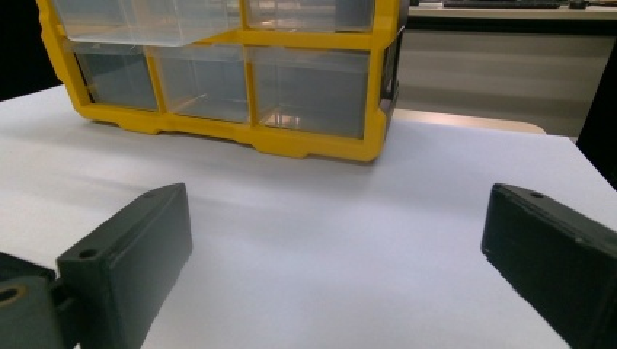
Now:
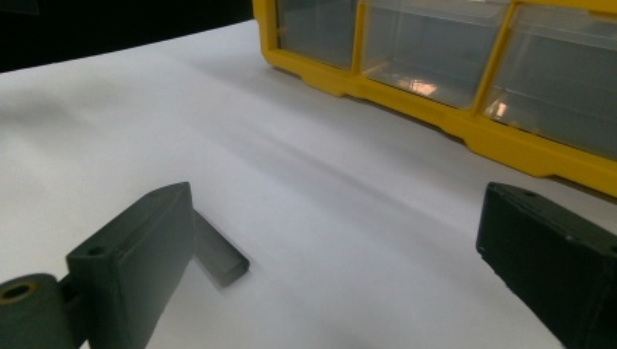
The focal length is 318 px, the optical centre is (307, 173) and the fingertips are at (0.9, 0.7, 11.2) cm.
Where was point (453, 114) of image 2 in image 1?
[239, 127]
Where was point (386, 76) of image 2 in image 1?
[188, 109]
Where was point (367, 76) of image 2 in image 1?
[175, 112]
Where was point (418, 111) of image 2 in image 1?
[215, 131]
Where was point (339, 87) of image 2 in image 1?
[153, 126]
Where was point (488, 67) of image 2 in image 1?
[249, 89]
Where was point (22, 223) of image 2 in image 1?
out of view
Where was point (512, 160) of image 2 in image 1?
[286, 151]
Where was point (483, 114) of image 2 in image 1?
[259, 122]
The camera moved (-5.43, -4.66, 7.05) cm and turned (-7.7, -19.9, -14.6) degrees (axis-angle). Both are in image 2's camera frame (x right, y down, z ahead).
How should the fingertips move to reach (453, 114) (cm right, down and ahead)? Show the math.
In image 1: (239, 127)
Lens distortion: small
With the camera's turn undone = (239, 127) rotated by (7.7, 19.9, 14.6) degrees = (369, 81)
Parallax in x = 369 − 453 = -84 px
Pixels from centre = 369 − 307 = 62 px
Depth = (focal length × move right − pixels from centre × move ahead) / parallax = (318 × (-5.43) − 62 × 7.05) / (-84) = (-1726.74 − 437.1) / (-84) = -2163.84 / (-84) = 25.8 cm
Right of the camera = (x − centre x) × depth / focal length = (453 − 307) × 25.8 / 318 = 11.8 cm
Down from the camera = (y − centre y) × depth / focal length = (114 − 173) × 25.8 / 318 = -4.8 cm
Offset = (right, down, depth) − fingertips = (11.8, -4.8, 25.8) − (0.9, 0.7, 11.2) = (10.9, -5.5, 14.6) cm
If I closed now, would that point be between the fingertips? no
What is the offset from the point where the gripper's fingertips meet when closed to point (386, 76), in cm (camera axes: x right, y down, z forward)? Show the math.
In image 1: (188, 109)
Lens distortion: small
With the camera's turn undone = (188, 109) rotated by (7.7, 19.9, 14.6) degrees = (325, 54)
Parallax in x = 325 − 386 = -61 px
Pixels from centre = 325 − 307 = 18 px
Depth = (focal length × move right − pixels from centre × move ahead) / parallax = (318 × (-5.43) − 18 × 7.05) / (-61) = (-1726.74 − 126.9) / (-61) = -1853.64 / (-61) = 30.4 cm
Right of the camera = (x − centre x) × depth / focal length = (386 − 307) × 30.4 / 318 = 7.6 cm
Down from the camera = (y − centre y) × depth / focal length = (76 − 173) × 30.4 / 318 = -9.3 cm
Offset = (right, down, depth) − fingertips = (7.6, -9.3, 30.4) − (0.9, 0.7, 11.2) = (6.7, -10.0, 19.2) cm
If I closed now, would that point be between the fingertips? no
